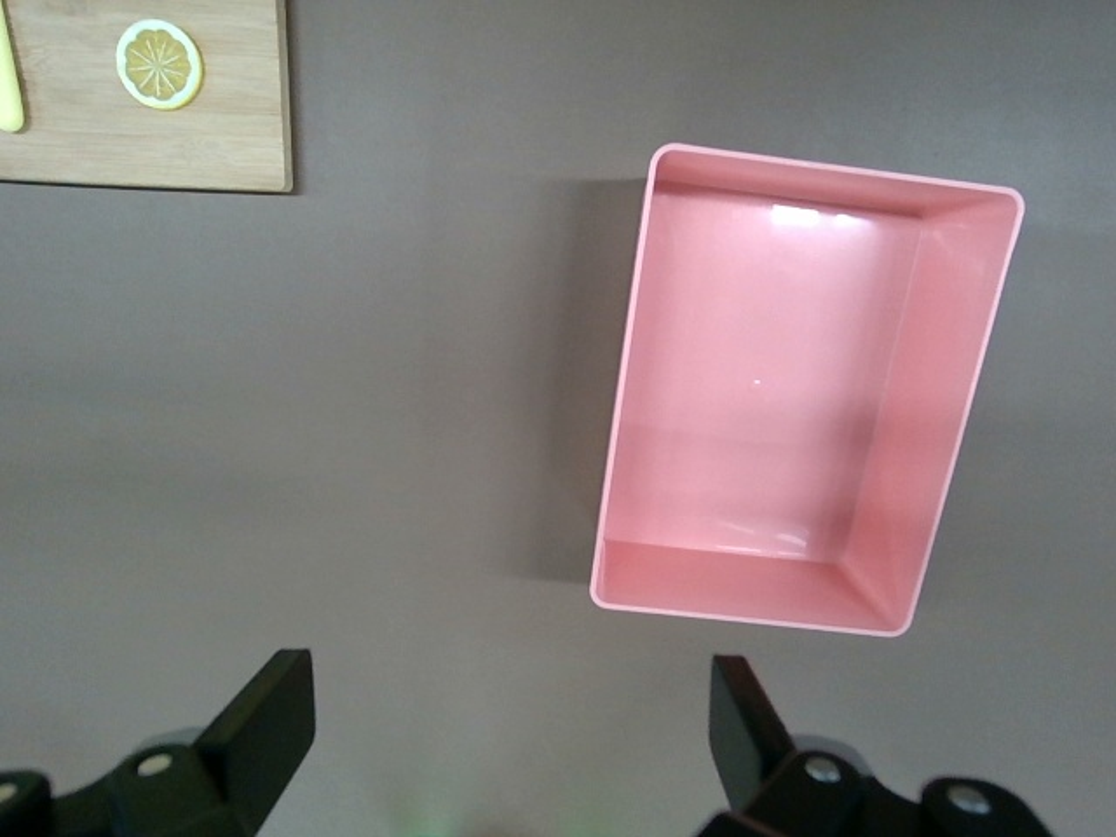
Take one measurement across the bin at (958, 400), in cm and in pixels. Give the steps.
Real size: about 32.2 cm
Edge pixels: (773, 623), (838, 167)
Size in pixels = sqrt((838 - 773)^2 + (623 - 167)^2) = 461 px
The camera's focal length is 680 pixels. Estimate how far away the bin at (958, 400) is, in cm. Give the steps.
Distance from the camera = focal length * real size / size in pixels = 680 * 32.2 / 461 = 47.5 cm
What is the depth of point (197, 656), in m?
0.612
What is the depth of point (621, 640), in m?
0.607
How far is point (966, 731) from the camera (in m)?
0.629
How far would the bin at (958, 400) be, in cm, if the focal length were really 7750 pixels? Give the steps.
Distance from the camera = focal length * real size / size in pixels = 7750 * 32.2 / 461 = 541.3 cm
